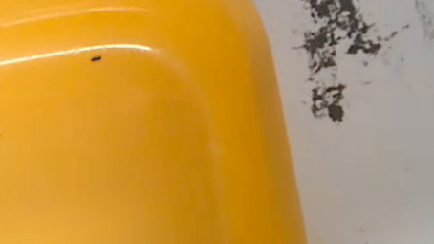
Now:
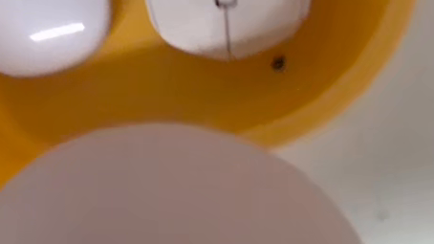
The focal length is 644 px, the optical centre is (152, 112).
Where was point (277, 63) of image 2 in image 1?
out of view
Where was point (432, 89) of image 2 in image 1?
out of view
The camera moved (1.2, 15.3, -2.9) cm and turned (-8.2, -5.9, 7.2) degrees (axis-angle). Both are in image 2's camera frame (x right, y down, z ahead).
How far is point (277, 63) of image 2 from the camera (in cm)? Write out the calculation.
Same point in image 1: out of view, so can't triangulate
Depth ≈ 22.0 cm
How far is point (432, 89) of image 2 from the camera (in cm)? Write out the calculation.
Same point in image 1: out of view, so can't triangulate
Depth ≈ 21.0 cm
